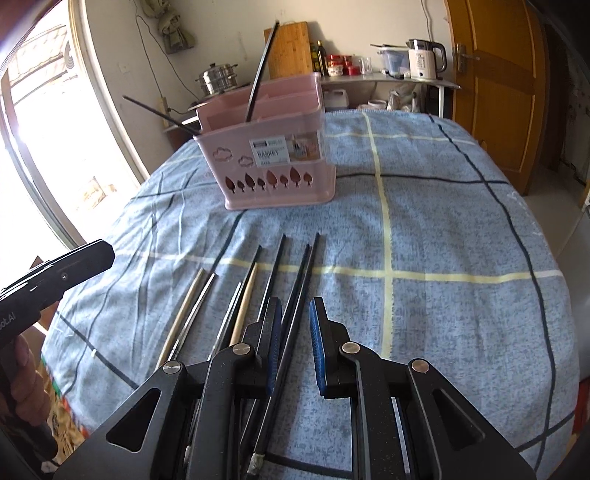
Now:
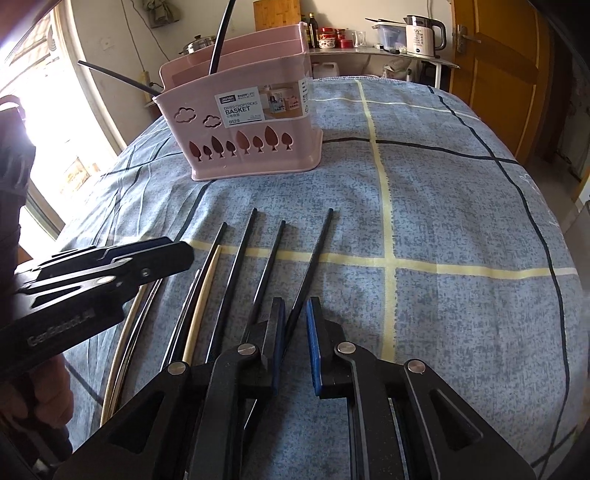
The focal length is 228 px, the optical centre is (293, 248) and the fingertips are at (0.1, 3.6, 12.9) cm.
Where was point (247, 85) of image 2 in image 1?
[276, 134]
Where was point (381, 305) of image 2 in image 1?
[382, 304]
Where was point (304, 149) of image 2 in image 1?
[322, 185]
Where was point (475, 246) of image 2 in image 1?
[458, 258]
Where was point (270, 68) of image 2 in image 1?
[294, 121]
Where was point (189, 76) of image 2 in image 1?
[224, 120]
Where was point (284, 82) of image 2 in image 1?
[305, 132]
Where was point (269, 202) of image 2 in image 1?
[294, 230]
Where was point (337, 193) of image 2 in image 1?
[348, 221]
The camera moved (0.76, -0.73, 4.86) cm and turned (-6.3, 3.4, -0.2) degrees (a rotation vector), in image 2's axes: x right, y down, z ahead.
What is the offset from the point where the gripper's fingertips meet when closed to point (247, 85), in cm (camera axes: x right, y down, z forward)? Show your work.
Same point in image 1: (276, 134)
Lens distortion: too large to triangulate
Depth ≈ 14.3 cm
Right of the camera ≈ -3.7 cm
Down from the camera ≈ -12.8 cm
From the fingertips = (right, down, depth) - fingertips = (-3.7, -12.8, 14.3) - (0.1, 3.6, 12.9) = (-3.8, -16.4, 1.4) cm
Between the fingers? no
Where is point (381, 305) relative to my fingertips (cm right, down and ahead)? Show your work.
Same point in image 1: (382, 304)
Lens distortion: small
With the camera's turn undone = (382, 304) rotated by (6.3, -3.4, 0.2) degrees = (365, 277)
Parallax in y = 277 - 305 = -28 px
Pixels from centre = 277 - 248 = 29 px
Depth = (focal length · move down - pixels from centre · move ahead) / parallax = (228 · (-0.73) - 29 · 4.86) / (-28) = (-166.44 - 140.94) / (-28) = -307.38 / (-28) = 11.0 cm
Right of the camera ≈ 4.6 cm
Down from the camera ≈ 3.0 cm
From the fingertips = (right, down, depth) - fingertips = (4.6, 3.0, 11.0) - (0.1, 3.6, 12.9) = (4.5, -0.6, -1.9) cm
Between the fingers? maybe
